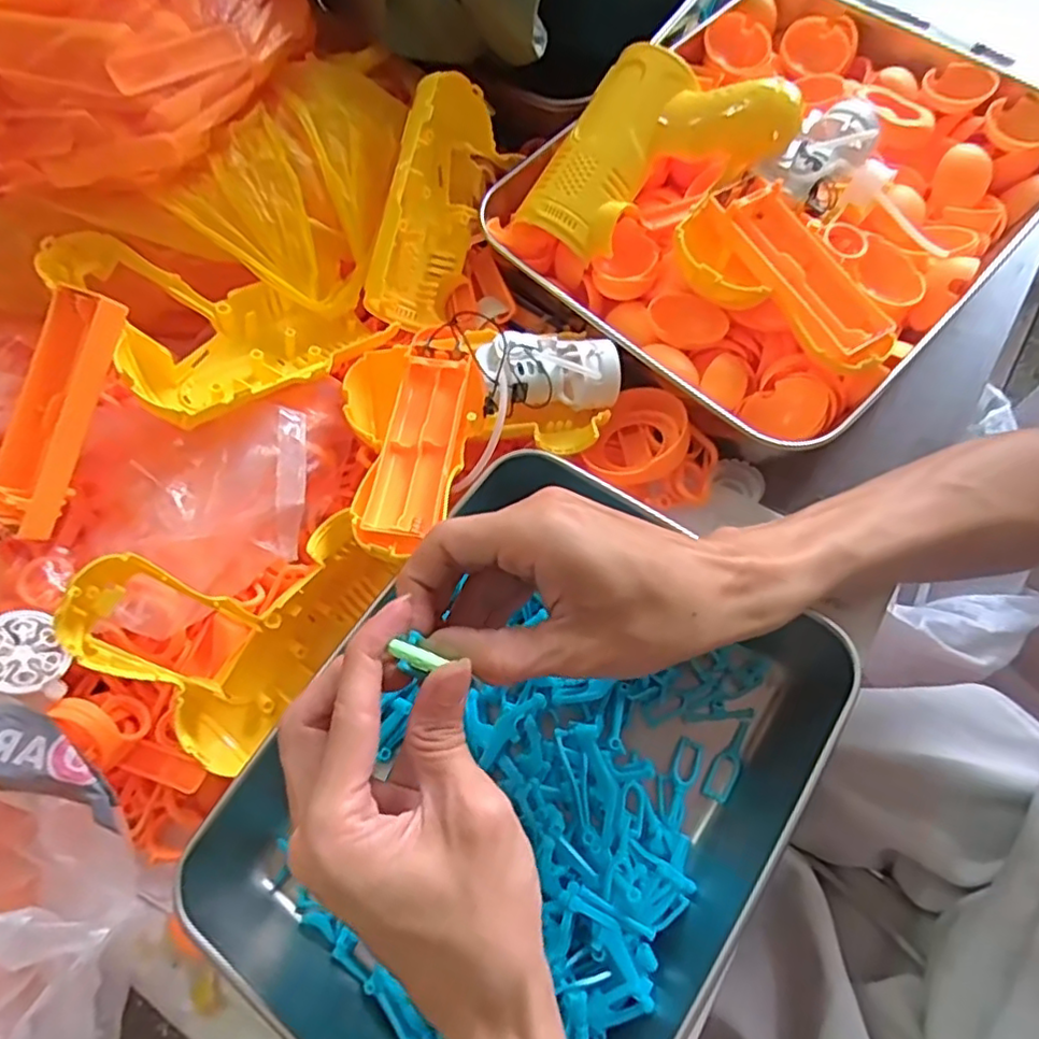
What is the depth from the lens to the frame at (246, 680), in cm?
30.7
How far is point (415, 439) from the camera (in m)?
0.318
